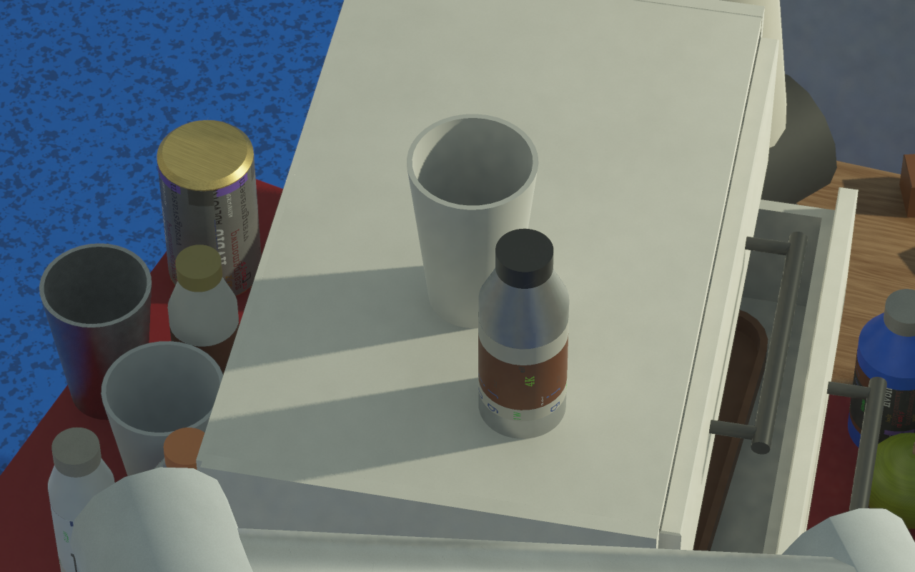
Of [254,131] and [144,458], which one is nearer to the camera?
[144,458]

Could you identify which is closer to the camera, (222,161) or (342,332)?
(342,332)

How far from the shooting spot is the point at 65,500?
6.952ft

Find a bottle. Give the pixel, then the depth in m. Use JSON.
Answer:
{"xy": [522, 338], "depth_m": 1.734}

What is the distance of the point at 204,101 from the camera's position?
12.066ft

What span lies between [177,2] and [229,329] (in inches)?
63.57

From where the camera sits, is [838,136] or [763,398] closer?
[763,398]

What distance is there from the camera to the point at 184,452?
2.10 m

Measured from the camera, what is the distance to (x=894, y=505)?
7.162ft

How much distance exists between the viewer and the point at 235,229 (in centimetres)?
230.1

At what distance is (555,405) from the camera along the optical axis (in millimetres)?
1787

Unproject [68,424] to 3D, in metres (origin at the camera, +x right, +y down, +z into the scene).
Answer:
(-0.264, 0.094, 2.280)

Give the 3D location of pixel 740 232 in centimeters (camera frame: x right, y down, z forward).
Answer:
(16.1, -3.0, 190.9)

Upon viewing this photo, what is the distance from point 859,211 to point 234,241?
45.4 centimetres

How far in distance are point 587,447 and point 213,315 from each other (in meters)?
0.47

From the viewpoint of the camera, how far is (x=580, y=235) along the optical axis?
1893mm

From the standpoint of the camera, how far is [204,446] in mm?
1794

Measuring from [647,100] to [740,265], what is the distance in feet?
0.36
